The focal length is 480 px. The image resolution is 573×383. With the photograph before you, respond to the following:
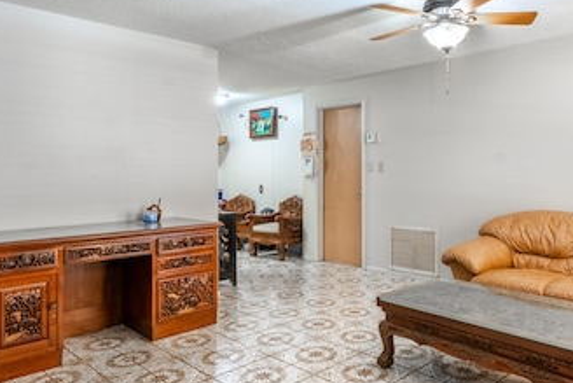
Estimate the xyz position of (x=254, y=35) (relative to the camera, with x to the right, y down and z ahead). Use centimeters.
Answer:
(-25, -132, 406)

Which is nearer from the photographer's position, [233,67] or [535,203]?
[535,203]

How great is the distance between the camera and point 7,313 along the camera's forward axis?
3.06 meters

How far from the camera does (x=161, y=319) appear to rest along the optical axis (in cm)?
361

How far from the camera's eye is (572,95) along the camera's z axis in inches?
149

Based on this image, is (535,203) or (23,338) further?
(535,203)

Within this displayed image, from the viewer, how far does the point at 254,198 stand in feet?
26.0

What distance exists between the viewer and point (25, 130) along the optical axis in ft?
12.0

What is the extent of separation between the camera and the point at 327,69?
17.1 ft

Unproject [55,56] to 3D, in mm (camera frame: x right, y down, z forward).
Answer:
(-1658, -997, 3748)

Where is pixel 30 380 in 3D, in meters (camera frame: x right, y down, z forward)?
(-1.42, 1.06, 3.05)

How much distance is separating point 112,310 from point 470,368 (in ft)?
8.88

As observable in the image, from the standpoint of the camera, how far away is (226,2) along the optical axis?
3.30 m

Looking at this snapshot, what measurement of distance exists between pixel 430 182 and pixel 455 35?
8.04 feet

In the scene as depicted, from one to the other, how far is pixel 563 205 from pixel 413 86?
2.01 meters

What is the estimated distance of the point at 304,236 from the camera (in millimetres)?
6519

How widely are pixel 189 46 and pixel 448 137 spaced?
8.72ft

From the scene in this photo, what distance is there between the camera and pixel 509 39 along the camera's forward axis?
12.9ft

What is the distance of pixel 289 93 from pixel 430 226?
307cm

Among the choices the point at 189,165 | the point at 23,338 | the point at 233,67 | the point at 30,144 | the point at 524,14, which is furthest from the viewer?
the point at 233,67

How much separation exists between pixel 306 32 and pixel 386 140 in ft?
6.36

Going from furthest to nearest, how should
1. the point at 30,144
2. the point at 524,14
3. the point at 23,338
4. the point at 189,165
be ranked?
the point at 189,165 > the point at 30,144 > the point at 23,338 > the point at 524,14
